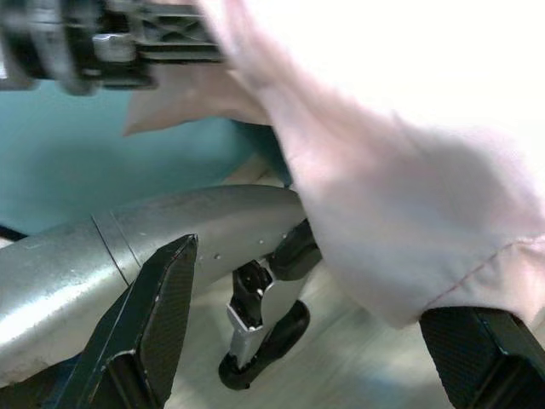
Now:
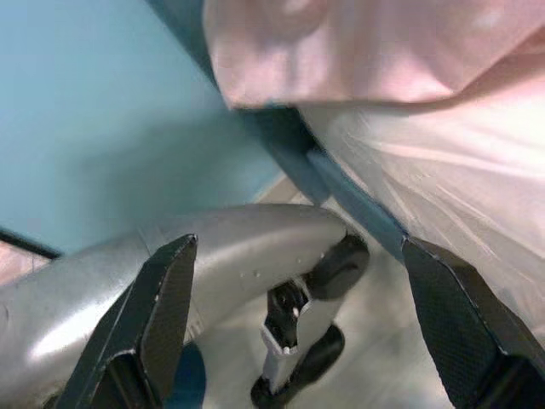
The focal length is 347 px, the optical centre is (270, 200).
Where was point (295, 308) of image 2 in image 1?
[259, 289]
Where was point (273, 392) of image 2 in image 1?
[241, 368]
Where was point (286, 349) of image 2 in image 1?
[252, 328]
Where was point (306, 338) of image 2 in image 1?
[271, 317]
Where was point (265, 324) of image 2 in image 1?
[230, 304]
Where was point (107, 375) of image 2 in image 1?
on the gripper
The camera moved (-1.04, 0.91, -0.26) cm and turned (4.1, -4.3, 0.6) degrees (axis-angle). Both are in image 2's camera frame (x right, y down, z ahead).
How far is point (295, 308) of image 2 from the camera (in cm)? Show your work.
Same point in image 1: (259, 289)
Lens distortion: small
With the camera's turn undone = (259, 289) rotated by (-4.1, 4.3, -0.6) degrees = (286, 316)
Parallax in x = 286 - 295 = -9 px, too small to triangulate
Depth ~ 41.2 cm
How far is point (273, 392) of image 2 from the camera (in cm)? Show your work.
Same point in image 1: (241, 368)
Lens distortion: small
With the camera's turn undone = (241, 368) rotated by (-4.1, 4.3, -0.6) degrees = (268, 399)
Parallax in y = 399 - 392 = 7 px, too small to triangulate
Depth ~ 62.2 cm
